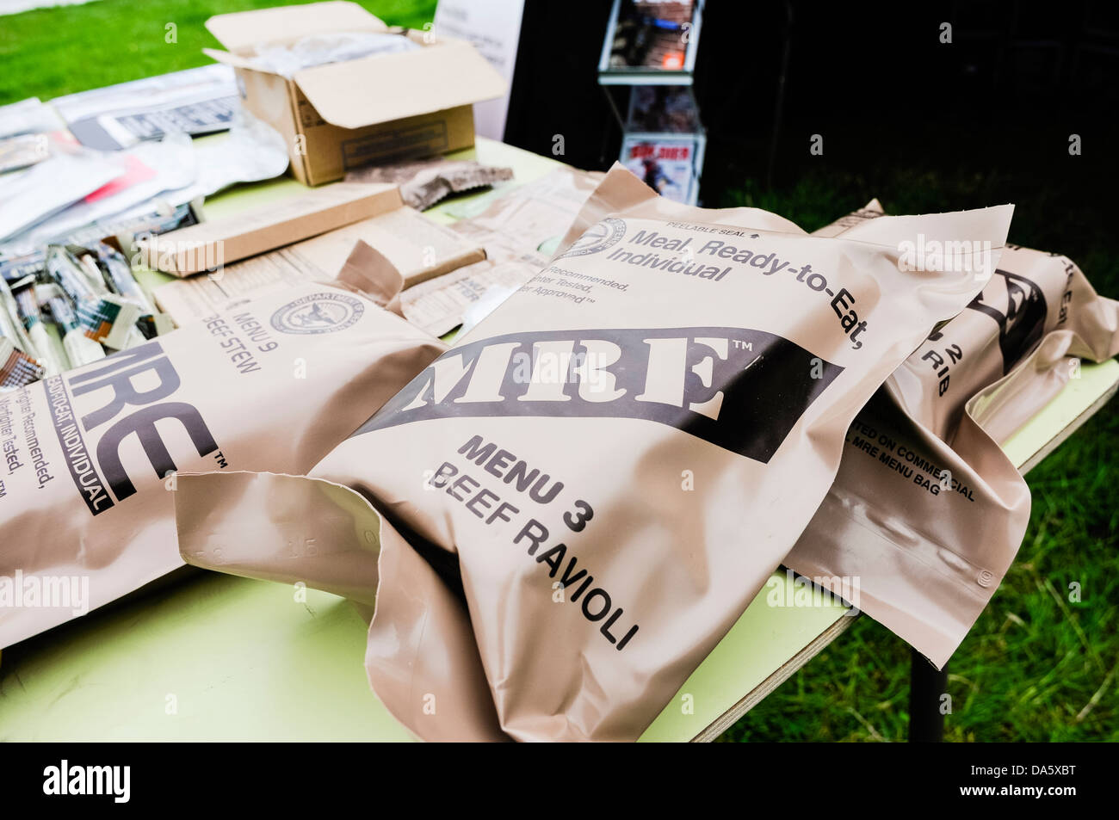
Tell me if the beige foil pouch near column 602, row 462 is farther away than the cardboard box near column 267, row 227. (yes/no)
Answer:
no
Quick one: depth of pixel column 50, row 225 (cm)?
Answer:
Approximately 81.9 cm.
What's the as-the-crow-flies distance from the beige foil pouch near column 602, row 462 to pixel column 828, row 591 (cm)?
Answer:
Roughly 13.9 cm.
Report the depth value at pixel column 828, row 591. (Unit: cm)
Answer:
Around 48.2 cm.
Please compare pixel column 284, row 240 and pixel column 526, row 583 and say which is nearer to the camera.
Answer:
Pixel column 526, row 583 is the nearer one.
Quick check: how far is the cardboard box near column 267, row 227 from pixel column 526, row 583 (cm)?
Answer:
47.0 cm
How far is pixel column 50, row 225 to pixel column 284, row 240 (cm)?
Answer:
They're about 19.5 cm apart.
